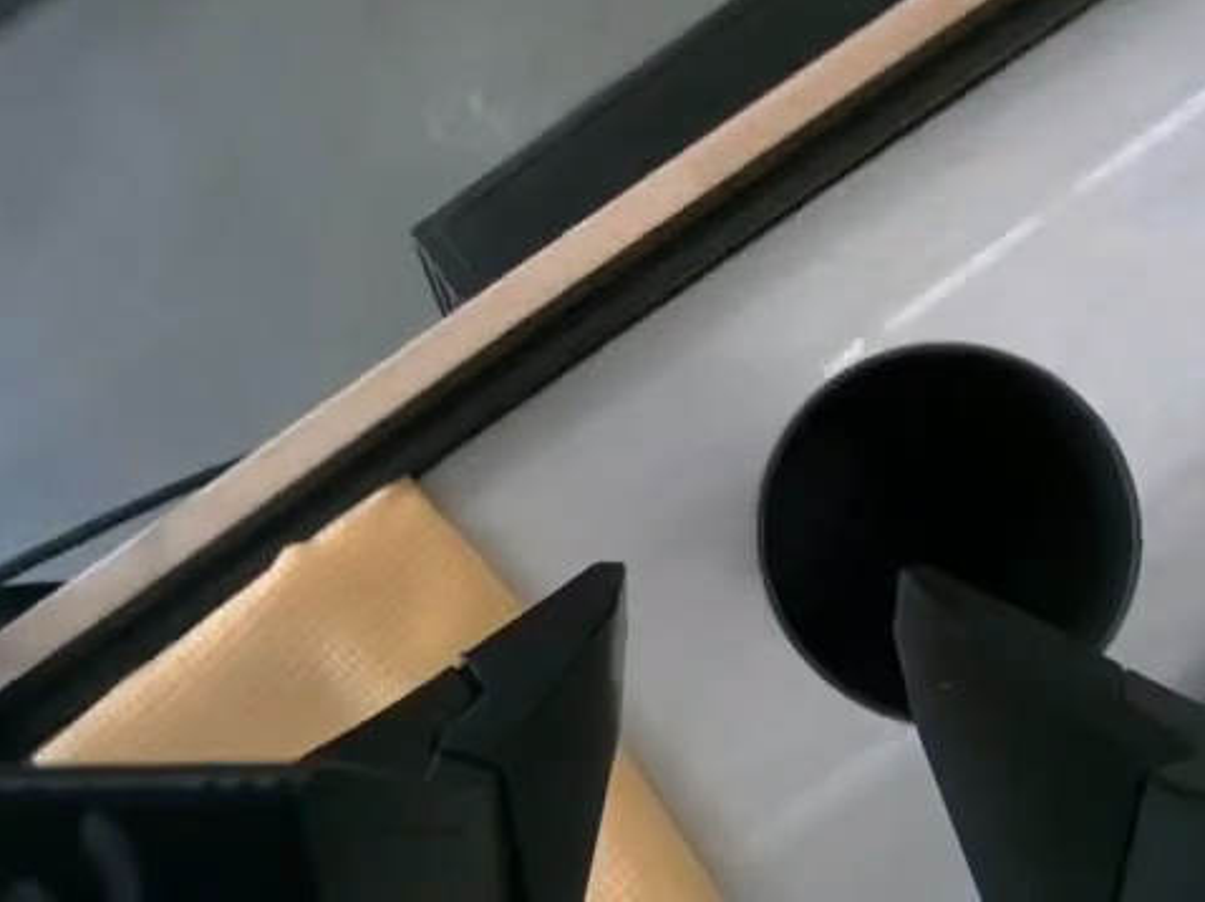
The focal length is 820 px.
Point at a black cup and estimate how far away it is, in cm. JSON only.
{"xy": [1012, 462], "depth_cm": 21.0}
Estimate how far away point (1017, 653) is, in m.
0.077
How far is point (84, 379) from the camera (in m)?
1.276
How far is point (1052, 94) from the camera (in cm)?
33.5
